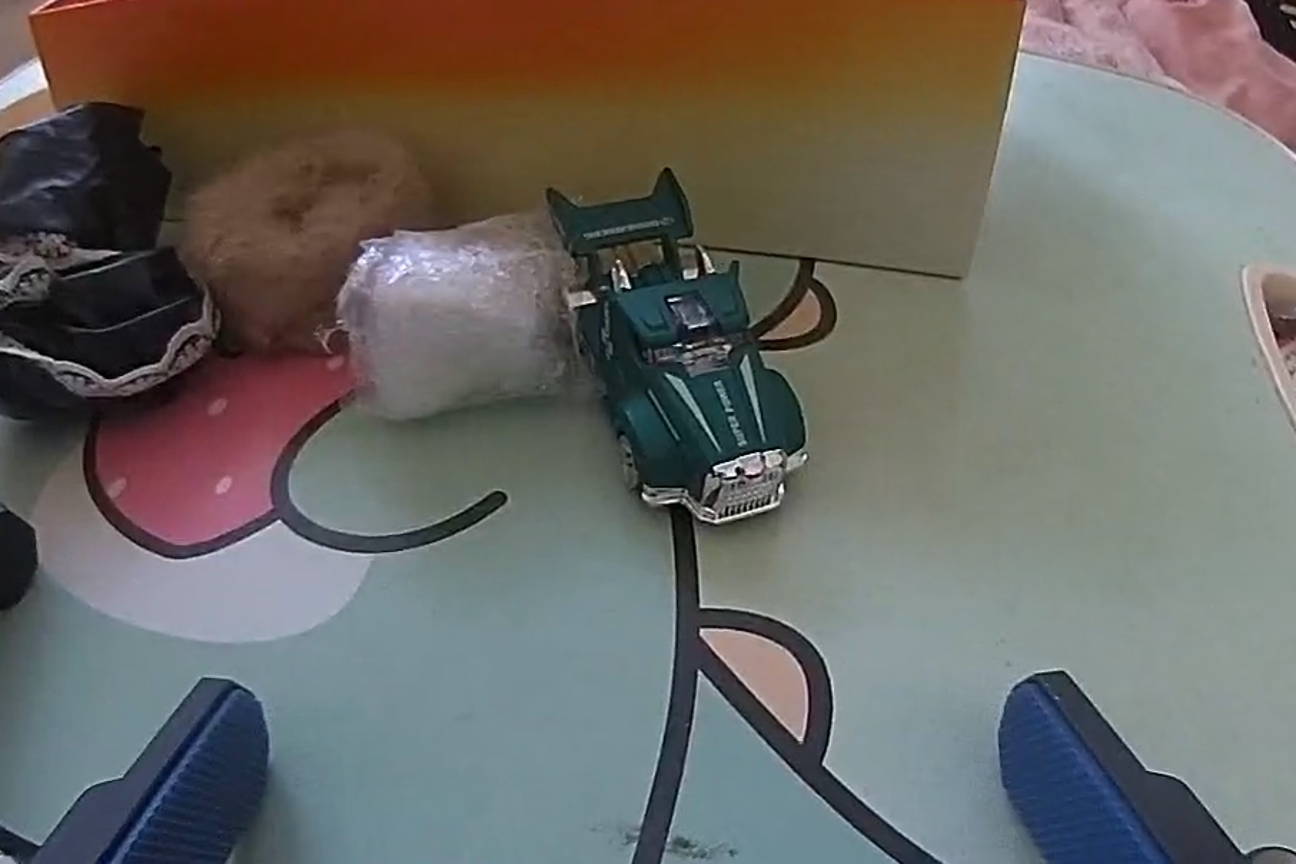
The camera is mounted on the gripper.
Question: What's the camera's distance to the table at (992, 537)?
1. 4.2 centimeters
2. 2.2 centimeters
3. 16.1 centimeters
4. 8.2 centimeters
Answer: 3. 16.1 centimeters

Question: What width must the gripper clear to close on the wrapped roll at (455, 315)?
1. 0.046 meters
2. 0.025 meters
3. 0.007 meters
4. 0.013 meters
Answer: 1. 0.046 meters

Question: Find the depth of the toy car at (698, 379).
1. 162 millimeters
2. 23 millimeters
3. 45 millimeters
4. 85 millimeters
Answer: 1. 162 millimeters

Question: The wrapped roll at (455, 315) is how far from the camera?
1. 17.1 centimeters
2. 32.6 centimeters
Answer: 1. 17.1 centimeters

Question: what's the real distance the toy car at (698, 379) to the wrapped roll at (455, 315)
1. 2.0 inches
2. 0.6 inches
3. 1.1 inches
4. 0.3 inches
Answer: 1. 2.0 inches

